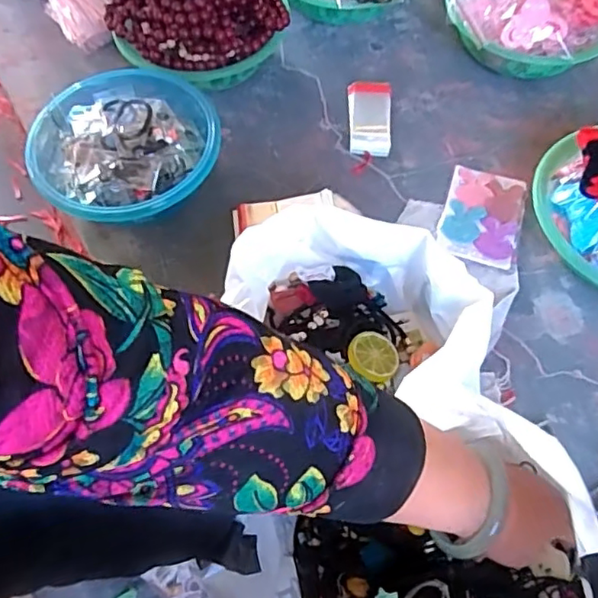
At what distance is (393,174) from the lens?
0.758 meters

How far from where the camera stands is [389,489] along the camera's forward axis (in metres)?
0.329

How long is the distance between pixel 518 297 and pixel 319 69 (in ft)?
1.450

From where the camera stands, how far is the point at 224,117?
0.814 m

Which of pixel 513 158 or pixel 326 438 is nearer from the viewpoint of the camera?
pixel 326 438

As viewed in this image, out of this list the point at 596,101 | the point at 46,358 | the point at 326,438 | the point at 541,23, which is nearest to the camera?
the point at 46,358

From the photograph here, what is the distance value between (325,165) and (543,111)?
314mm

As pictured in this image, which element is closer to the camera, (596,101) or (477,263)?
(477,263)

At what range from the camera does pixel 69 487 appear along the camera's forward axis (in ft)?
0.861

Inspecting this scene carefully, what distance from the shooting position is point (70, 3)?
85.6 centimetres

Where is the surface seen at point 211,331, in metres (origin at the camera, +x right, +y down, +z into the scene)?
(-0.039, 0.015, 0.263)

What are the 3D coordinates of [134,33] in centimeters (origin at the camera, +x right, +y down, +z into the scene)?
(-21.7, -35.0, 77.0)

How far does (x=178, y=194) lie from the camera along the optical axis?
2.202 feet

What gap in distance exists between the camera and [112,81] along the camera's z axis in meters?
0.747

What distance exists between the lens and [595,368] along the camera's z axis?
0.641 m

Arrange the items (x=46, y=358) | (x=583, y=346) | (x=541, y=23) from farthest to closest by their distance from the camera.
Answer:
(x=541, y=23) > (x=583, y=346) > (x=46, y=358)

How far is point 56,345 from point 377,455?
0.186 meters

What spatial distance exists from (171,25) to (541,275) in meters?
0.554

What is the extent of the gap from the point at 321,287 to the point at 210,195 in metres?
0.260

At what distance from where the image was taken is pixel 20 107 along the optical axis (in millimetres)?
878

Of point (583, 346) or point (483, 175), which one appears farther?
point (483, 175)

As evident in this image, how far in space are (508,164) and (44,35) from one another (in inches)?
28.45

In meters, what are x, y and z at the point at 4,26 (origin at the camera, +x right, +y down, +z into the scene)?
(-0.466, -0.431, 0.921)
